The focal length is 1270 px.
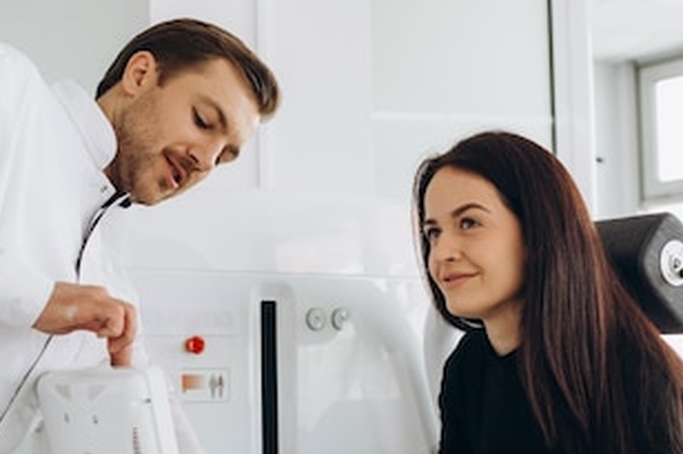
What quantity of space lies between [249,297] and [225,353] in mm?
99

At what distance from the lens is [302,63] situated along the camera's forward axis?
2.20 metres

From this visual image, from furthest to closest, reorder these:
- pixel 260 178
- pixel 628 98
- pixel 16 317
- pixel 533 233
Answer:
pixel 628 98 → pixel 260 178 → pixel 533 233 → pixel 16 317

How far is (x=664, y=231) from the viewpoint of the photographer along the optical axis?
6.01 feet

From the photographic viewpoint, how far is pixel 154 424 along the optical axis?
1479mm

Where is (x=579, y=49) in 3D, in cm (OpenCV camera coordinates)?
(45, -34, 247)

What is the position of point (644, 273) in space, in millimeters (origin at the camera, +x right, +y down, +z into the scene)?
(428, 66, 1812)

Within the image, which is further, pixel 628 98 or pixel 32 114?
pixel 628 98

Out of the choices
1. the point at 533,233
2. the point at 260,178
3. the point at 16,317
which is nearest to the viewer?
the point at 16,317

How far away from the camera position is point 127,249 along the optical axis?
1980mm

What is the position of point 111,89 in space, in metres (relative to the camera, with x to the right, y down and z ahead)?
(-0.34, -0.20, 1.87)

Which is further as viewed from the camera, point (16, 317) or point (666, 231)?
point (666, 231)

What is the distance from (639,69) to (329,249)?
19.1ft

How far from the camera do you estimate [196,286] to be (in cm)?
202

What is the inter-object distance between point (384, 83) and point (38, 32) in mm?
1501

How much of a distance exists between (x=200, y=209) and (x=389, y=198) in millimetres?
370

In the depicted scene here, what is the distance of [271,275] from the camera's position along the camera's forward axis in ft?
6.80

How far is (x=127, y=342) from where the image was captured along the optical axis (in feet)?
5.08

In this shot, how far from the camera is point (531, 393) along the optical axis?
1.68 m

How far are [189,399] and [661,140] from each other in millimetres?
5872

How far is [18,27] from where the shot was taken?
345 cm

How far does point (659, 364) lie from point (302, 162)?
30.4 inches

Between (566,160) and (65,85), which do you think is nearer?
(65,85)
